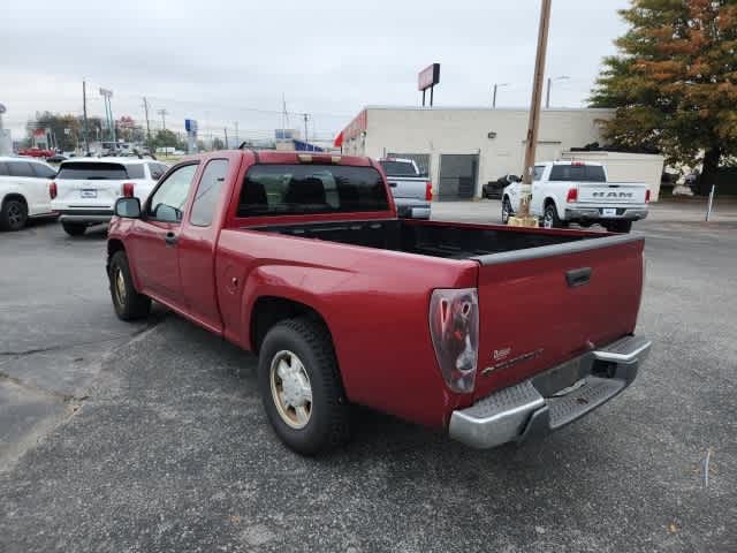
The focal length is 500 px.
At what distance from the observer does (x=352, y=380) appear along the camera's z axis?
2426 millimetres

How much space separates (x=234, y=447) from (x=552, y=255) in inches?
82.8

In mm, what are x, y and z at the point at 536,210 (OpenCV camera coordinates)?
(4698, -1857, 13930)

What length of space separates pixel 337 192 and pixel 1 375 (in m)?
3.06

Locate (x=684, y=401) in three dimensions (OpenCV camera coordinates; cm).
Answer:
(232, 92, 365)

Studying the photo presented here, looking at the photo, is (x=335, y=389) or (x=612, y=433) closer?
(x=335, y=389)

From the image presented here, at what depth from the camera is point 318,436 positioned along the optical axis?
2.68 meters

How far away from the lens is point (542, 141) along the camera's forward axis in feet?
93.5

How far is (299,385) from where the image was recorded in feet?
9.27

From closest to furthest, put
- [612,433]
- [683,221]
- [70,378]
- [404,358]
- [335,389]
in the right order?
[404,358]
[335,389]
[612,433]
[70,378]
[683,221]

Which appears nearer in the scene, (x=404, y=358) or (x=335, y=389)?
(x=404, y=358)

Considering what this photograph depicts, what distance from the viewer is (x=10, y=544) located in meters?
2.18

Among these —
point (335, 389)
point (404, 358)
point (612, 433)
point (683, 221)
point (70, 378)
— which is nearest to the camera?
point (404, 358)

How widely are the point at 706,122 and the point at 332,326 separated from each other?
97.8ft

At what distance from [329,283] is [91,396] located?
2294 millimetres

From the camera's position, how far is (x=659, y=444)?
3.08 m

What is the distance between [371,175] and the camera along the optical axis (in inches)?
171

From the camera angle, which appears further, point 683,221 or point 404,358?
point 683,221

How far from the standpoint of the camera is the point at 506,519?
2393 mm

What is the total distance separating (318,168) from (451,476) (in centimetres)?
248

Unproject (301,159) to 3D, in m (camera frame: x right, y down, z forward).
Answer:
(-0.52, -0.90, 3.83)

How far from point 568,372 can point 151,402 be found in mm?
2774

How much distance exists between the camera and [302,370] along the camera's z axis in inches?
110
